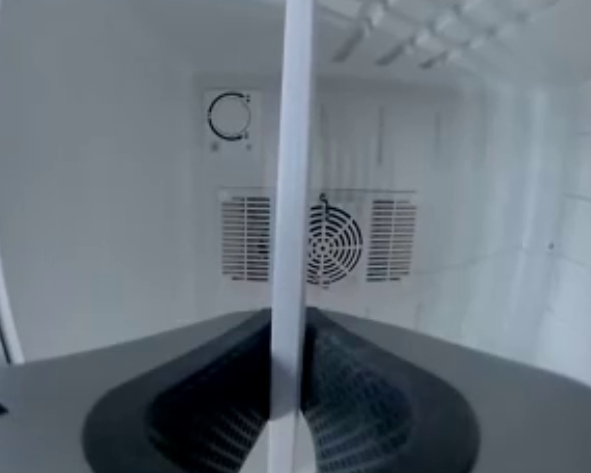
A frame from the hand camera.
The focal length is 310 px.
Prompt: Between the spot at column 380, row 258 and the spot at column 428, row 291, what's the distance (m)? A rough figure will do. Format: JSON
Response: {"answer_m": 0.07}

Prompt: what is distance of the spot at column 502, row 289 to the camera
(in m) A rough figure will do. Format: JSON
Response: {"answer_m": 0.35}

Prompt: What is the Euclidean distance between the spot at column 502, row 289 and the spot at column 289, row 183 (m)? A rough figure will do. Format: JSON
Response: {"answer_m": 0.37}

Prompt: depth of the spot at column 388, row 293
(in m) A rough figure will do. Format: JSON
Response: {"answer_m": 0.34}

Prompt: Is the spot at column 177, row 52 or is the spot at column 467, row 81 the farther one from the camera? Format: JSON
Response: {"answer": "spot at column 467, row 81"}

